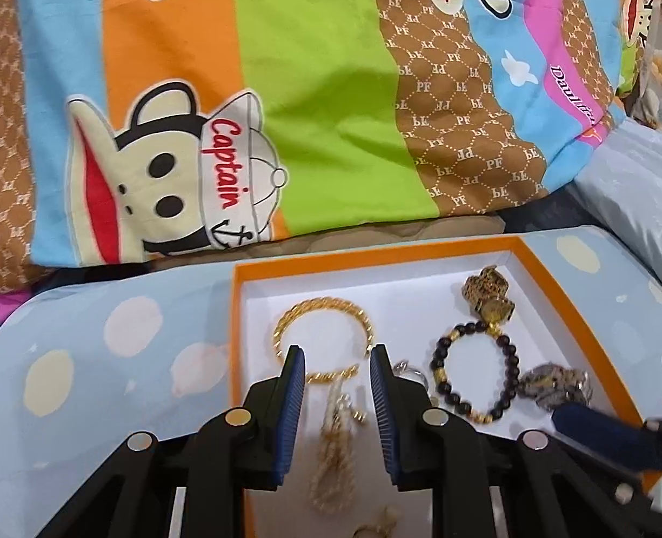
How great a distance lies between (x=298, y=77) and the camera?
0.868 feet

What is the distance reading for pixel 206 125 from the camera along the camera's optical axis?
0.267m

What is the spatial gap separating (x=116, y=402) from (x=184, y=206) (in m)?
0.169

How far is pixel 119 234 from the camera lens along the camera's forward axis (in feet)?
0.837

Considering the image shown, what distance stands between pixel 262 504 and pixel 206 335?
0.351ft

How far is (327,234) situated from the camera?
0.304 meters

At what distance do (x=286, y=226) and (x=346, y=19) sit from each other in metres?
0.218

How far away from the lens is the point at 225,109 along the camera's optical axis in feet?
0.859

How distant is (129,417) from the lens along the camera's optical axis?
150mm

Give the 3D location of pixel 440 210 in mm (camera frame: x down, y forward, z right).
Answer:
(-59, 319, 110)

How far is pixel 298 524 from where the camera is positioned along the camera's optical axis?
0.117m

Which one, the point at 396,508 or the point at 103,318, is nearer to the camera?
the point at 396,508

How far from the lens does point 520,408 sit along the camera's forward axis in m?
0.156

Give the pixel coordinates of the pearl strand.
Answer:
(334, 463)

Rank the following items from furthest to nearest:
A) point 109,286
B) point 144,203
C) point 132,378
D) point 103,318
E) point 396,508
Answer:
point 144,203 > point 109,286 > point 103,318 > point 132,378 > point 396,508

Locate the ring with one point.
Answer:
[407, 368]

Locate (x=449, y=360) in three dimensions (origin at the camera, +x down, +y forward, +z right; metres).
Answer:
(0.054, 0.182, 0.070)

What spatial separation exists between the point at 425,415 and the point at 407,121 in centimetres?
31.0

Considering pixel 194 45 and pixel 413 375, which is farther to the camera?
pixel 194 45
